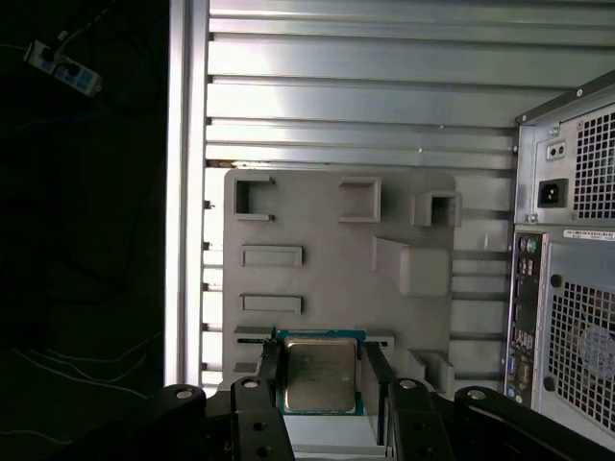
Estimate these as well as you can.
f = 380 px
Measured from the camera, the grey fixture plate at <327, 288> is 0.361 m away.
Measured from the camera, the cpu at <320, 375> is 0.157 m away.
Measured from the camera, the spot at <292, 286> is 0.361 m away.
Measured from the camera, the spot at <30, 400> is 1.249 m away.
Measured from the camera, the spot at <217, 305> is 0.371 m away.
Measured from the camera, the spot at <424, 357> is 0.357 m away.
